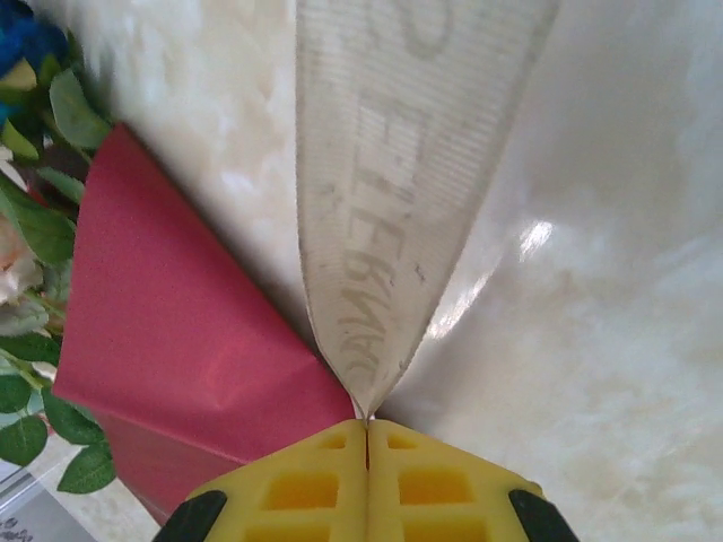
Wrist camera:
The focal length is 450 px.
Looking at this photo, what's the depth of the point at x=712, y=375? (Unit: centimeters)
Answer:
About 13.6cm.
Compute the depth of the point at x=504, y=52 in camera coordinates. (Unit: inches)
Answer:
About 4.9in.
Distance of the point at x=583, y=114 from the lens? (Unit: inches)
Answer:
About 4.9in.
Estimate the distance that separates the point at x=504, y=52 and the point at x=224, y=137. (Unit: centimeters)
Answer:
About 11.9cm.
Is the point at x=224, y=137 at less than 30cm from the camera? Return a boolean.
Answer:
True
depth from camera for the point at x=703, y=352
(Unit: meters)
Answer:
About 0.135m.
